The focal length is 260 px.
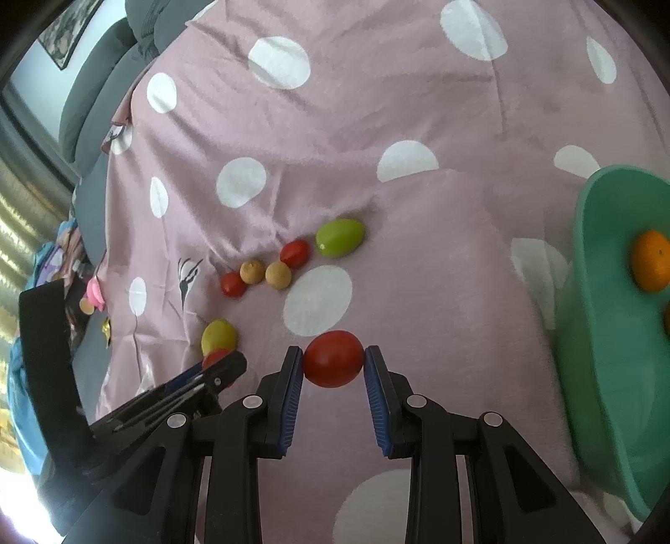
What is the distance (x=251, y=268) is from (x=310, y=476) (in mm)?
201

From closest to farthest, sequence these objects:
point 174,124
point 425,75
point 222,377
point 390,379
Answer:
point 390,379 < point 222,377 < point 425,75 < point 174,124

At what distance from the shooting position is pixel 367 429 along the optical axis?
145mm

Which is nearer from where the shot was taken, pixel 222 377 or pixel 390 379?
pixel 390 379

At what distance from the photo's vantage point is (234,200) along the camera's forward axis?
0.28 meters

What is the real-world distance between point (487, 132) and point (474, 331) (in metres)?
0.21

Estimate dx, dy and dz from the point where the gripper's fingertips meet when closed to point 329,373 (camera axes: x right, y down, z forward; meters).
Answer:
(-0.003, 0.002, -0.020)

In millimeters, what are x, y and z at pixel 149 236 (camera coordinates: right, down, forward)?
(-315, -85, 352)

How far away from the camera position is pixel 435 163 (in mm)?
234

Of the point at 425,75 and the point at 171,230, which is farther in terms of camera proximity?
the point at 171,230

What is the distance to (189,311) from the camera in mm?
245

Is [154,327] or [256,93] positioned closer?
[256,93]

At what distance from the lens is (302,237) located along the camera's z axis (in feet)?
0.81

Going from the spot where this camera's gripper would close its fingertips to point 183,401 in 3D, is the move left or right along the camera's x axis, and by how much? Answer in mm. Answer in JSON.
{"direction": "left", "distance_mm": 70}

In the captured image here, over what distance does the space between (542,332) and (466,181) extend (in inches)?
5.15

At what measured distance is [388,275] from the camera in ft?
0.66

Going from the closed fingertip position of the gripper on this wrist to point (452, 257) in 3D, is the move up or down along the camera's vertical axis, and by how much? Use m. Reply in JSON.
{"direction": "up", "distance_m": 0.057}

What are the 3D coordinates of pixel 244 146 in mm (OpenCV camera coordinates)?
(-111, -173, 271)

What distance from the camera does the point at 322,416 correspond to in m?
0.16

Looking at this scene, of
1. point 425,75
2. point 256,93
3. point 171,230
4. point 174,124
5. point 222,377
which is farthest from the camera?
point 171,230

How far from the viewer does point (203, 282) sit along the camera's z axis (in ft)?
0.86

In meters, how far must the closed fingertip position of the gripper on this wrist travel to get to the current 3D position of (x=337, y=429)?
0.06

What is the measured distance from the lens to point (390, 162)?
0.819 ft

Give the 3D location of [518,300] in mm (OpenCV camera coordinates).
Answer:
(101, 8, 115)

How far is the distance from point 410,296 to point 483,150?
179 millimetres

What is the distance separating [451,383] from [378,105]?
24.9 centimetres

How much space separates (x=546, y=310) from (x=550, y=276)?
35 millimetres
